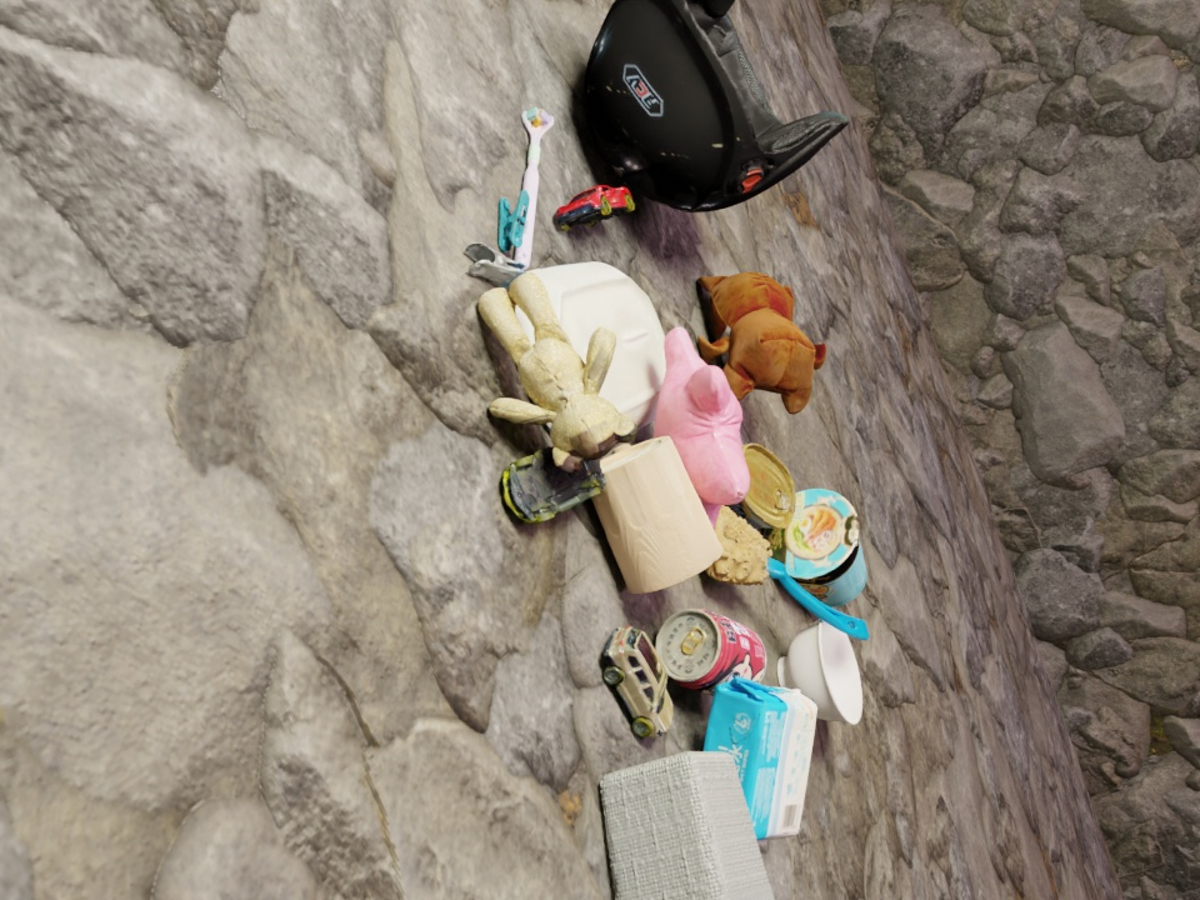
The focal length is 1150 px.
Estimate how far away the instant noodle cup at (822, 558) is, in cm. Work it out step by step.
Opposite edges: (828, 489), (828, 605)
Actual size parallel to the image plane ~ 13.2 cm
Size in the image = 605 - 489 = 116 px
Depth = focal length * actual size / size in the image = 1150 * 13.2 / 116 = 130.9 cm
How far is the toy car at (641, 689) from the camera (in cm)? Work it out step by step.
Opposite edges: (614, 630), (661, 735)
Actual size parallel to the image plane ~ 8.8 cm
Size in the image = sqrt((661 - 614)**2 + (735 - 630)**2) = 115 px
Depth = focal length * actual size / size in the image = 1150 * 8.8 / 115 = 88.0 cm
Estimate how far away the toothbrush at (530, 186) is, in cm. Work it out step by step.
Opposite edges: (538, 108), (527, 267)
Actual size parallel to the image plane ~ 13.5 cm
Size in the image = sqrt((538 - 527)**2 + (267 - 108)**2) = 159 px
Depth = focal length * actual size / size in the image = 1150 * 13.5 / 159 = 97.6 cm
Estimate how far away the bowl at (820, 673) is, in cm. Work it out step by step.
Opposite edges: (821, 622), (821, 719)
Actual size parallel to the image plane ~ 10.3 cm
Size in the image = 719 - 622 = 97 px
Depth = focal length * actual size / size in the image = 1150 * 10.3 / 97 = 122.1 cm
